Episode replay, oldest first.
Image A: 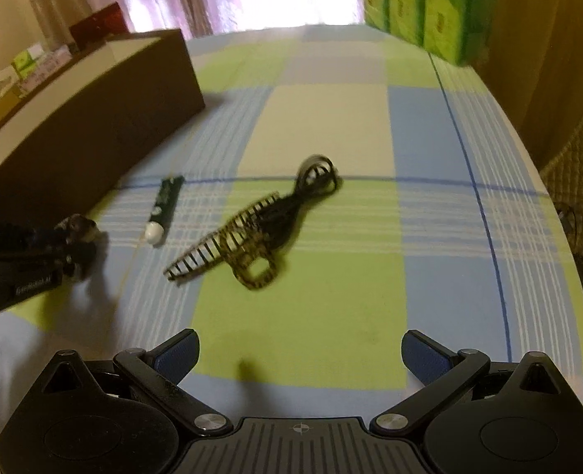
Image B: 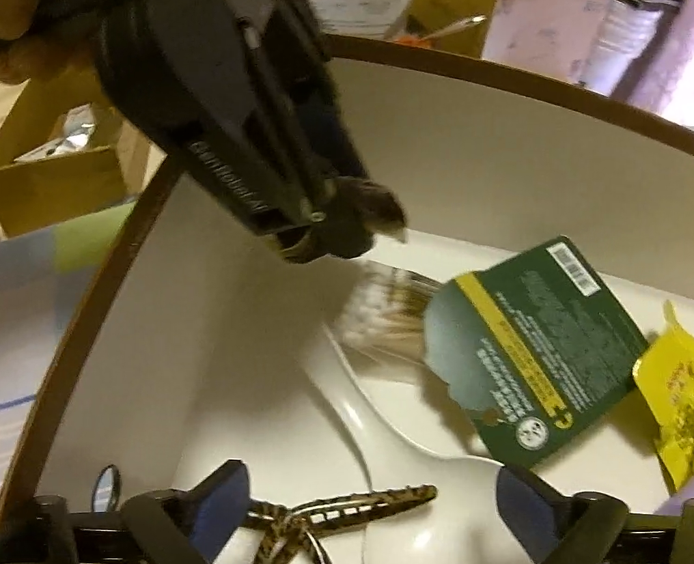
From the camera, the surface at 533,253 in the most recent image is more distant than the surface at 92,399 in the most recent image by 0.114 m.
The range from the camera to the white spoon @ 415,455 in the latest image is 0.192 m.
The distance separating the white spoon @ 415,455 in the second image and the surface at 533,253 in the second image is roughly 0.115 m.
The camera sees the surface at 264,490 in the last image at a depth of 0.192 m.
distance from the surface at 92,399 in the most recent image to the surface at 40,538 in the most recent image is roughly 0.061 m
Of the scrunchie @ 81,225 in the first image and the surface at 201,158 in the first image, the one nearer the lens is the scrunchie @ 81,225 in the first image.
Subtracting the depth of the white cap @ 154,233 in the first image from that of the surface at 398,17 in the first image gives 0.171 m.
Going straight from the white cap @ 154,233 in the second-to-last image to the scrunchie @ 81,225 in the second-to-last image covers 0.075 m.
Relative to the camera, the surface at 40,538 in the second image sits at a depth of 0.066 m.
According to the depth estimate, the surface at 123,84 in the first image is 0.261 m from the camera.
